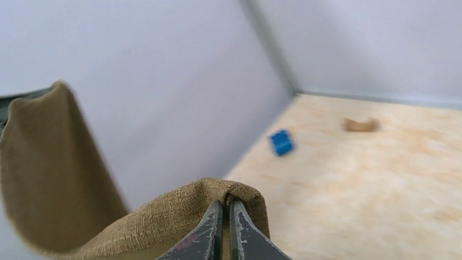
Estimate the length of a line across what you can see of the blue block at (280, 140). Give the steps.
Real size ≈ 7.0 cm
Endpoints: (276, 132), (286, 153)
Size in the image = √((286 − 276)² + (153 − 132)²) = 23 px
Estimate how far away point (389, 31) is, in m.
0.639
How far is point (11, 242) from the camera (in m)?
0.685
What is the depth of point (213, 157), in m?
0.941
